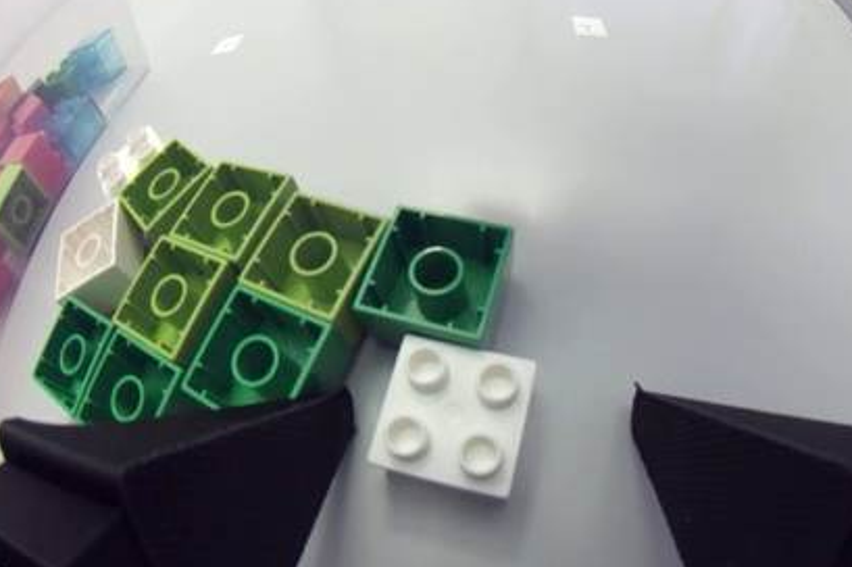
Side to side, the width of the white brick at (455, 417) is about 3.1 centimetres.
